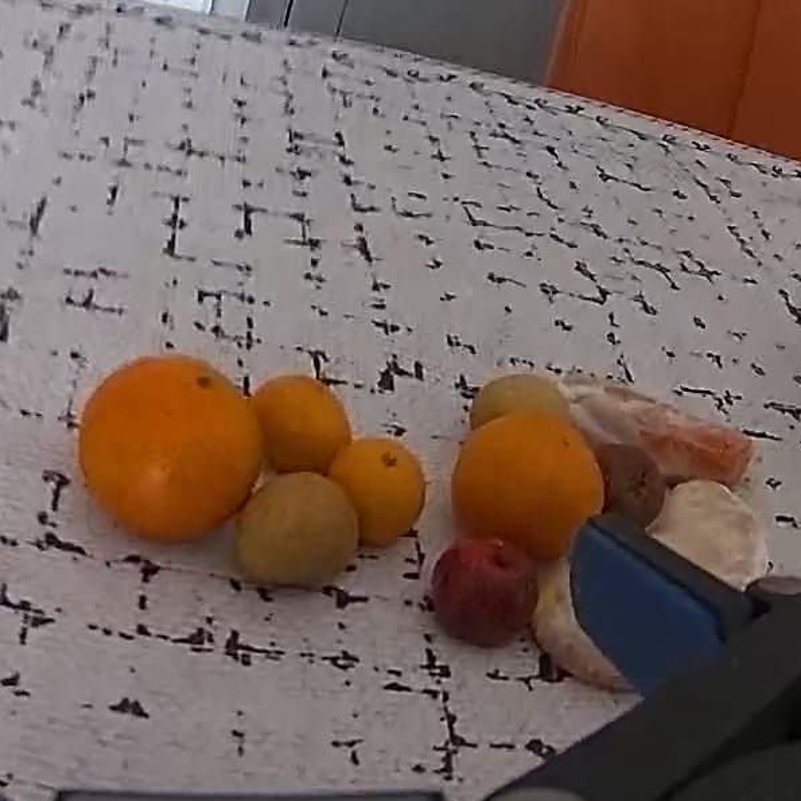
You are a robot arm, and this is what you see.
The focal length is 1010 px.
[request] Going straight to the red fruit at (485,586) from the brownish-green fruit at (298,531), does the wrist move toward the image's left or right side?
[reply] right
[request] Looking at a see-through print of this image from behind, is the brownish-green fruit at (298,531) to the left or right of the red fruit at (485,586)?
[reply] right
